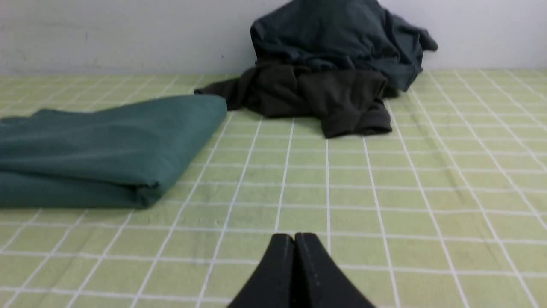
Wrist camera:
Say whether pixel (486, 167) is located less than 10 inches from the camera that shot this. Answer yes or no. No
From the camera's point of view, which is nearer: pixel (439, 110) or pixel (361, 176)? Pixel (361, 176)
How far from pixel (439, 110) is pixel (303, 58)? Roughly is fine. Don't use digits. Nine inches
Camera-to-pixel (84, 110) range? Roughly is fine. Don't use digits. Twenty-five inches
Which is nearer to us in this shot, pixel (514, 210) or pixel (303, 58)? Pixel (514, 210)
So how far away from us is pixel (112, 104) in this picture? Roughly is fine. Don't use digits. Twenty-six inches
